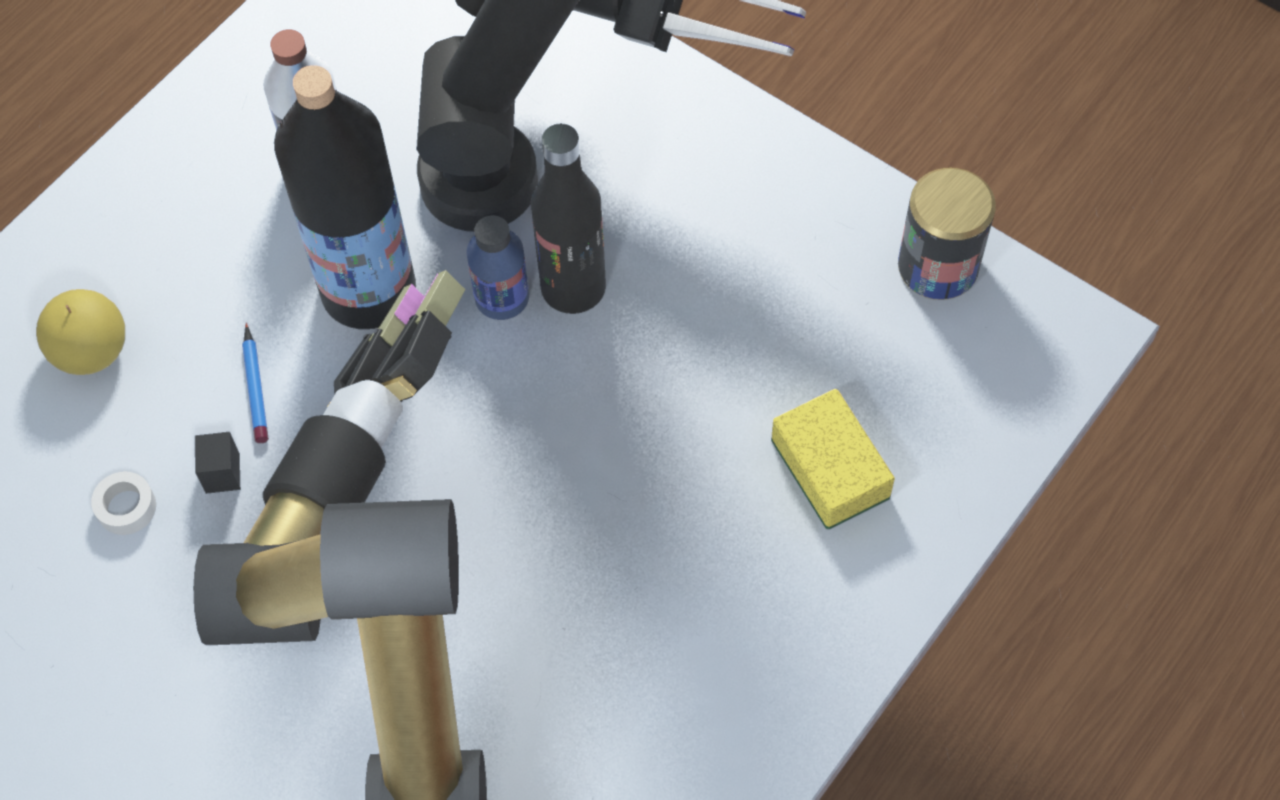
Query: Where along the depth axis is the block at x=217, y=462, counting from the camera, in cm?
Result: roughly 165 cm
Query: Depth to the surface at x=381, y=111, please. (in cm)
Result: roughly 187 cm
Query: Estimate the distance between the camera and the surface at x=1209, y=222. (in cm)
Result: roughly 256 cm
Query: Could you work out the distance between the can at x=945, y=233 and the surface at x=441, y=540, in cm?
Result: roughly 66 cm
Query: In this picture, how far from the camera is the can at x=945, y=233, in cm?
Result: roughly 166 cm
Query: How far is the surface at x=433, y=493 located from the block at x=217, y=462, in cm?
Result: roughly 18 cm
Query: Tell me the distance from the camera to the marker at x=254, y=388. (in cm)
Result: roughly 171 cm
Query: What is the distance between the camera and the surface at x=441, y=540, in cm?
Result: roughly 118 cm
